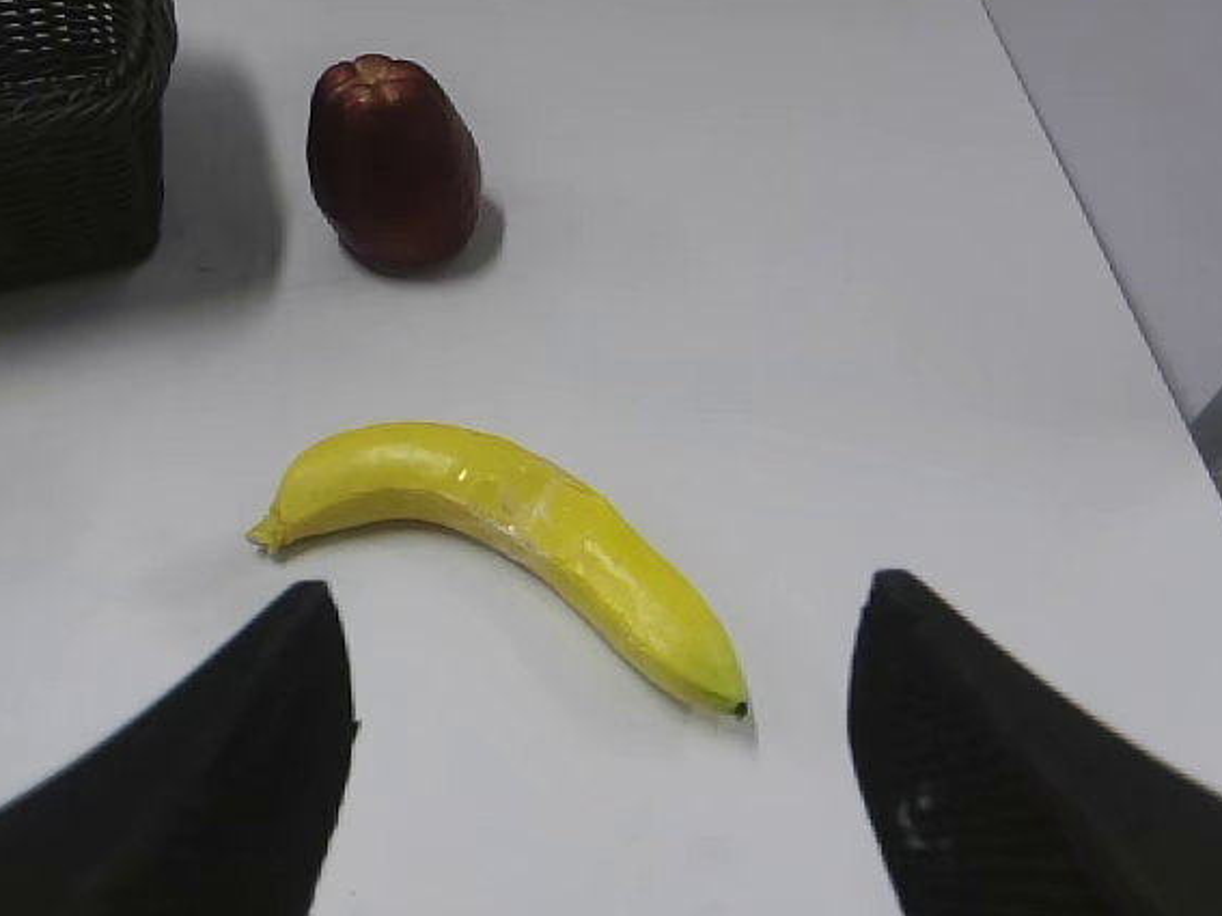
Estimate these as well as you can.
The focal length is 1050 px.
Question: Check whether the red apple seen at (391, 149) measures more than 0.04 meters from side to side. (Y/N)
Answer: Y.

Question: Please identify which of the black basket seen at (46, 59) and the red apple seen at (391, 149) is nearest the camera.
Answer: red apple

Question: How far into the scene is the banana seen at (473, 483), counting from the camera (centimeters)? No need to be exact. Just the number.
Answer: 35

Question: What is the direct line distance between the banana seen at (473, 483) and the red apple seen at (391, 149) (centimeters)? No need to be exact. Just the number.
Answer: 14

